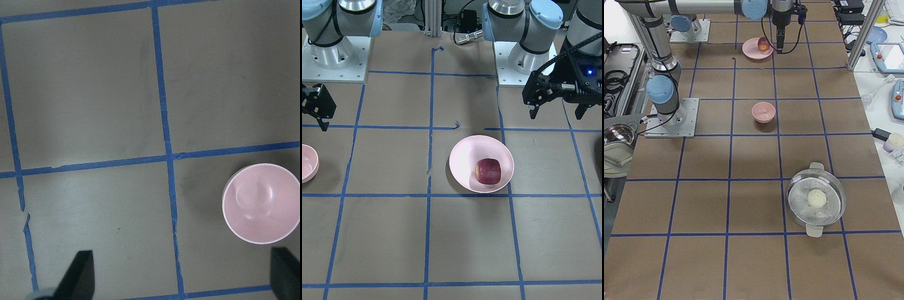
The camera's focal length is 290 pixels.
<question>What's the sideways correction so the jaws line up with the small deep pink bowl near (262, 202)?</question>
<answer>15.5 cm right</answer>
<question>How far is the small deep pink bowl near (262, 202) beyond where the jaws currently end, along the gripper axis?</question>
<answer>31.0 cm</answer>
